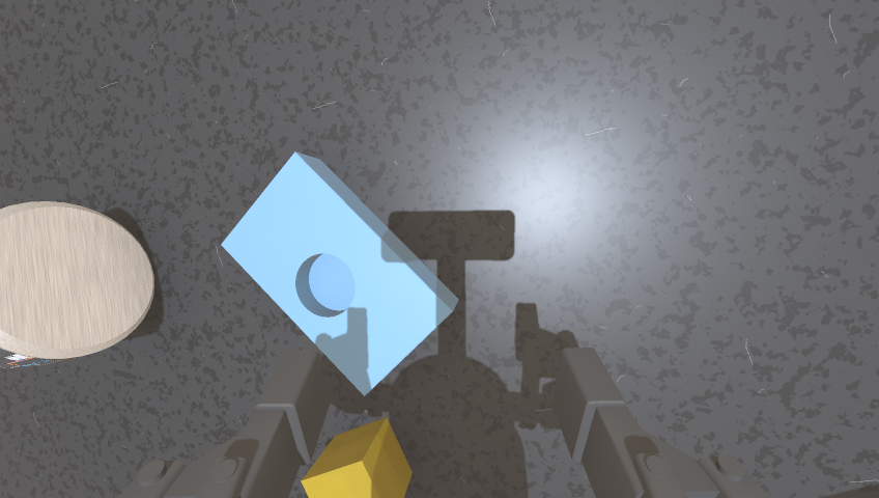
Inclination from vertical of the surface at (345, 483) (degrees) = 90
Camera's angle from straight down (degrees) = 12
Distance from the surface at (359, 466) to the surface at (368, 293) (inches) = 3
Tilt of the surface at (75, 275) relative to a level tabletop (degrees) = 90
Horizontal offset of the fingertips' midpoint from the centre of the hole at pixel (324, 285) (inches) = 3
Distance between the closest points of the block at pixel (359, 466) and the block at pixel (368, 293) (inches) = 1
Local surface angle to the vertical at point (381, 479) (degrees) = 0
